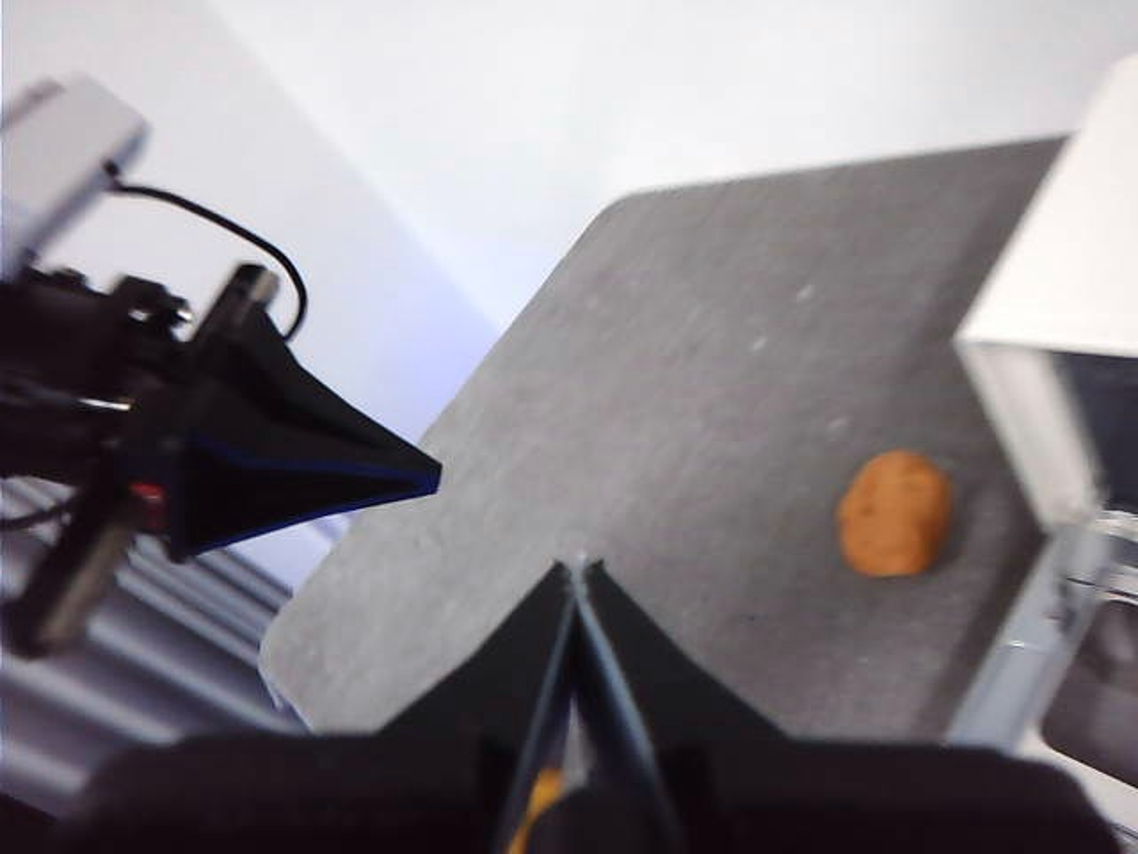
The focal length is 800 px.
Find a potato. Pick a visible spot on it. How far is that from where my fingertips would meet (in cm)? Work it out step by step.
Where the fingertips would meet: pixel (582, 579), depth ≈ 13.4 cm
Potato: pixel (893, 513), depth ≈ 50.3 cm
Ahead = object depth − fingertip depth = 50.3 − 13.4 = 36.9 cm
Right of the fingertips ≈ 19.4 cm
Down from the fingertips ≈ 3.0 cm
Distance = √(ahead² + right² + down²) = √(36.9² + 19.4² + 3.0²) = 41.8 cm
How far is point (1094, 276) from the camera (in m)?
0.342
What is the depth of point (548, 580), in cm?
11.9
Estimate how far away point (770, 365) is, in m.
0.728
